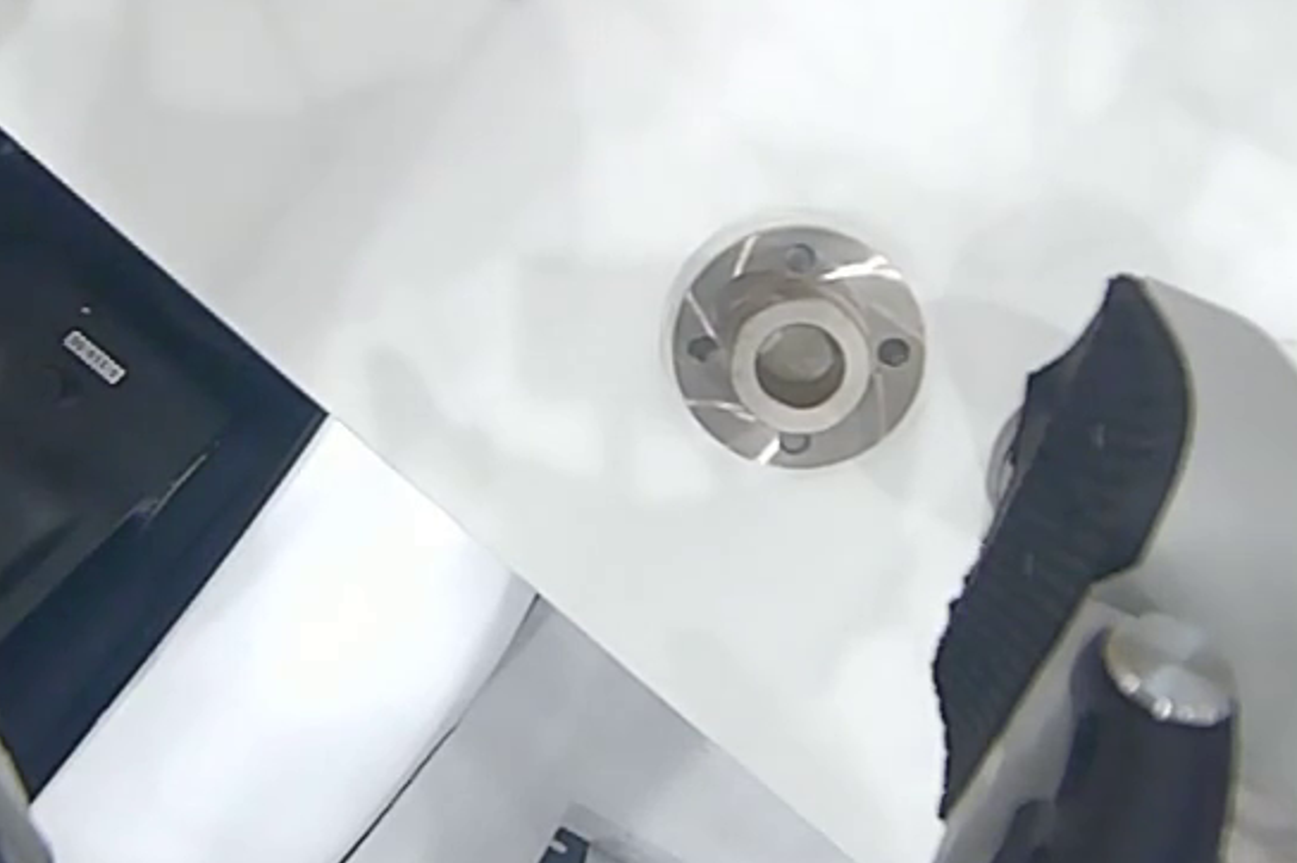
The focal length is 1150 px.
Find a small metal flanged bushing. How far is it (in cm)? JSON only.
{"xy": [795, 332], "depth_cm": 25.1}
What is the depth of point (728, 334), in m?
0.260
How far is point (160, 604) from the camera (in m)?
0.621
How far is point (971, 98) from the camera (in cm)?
25.0
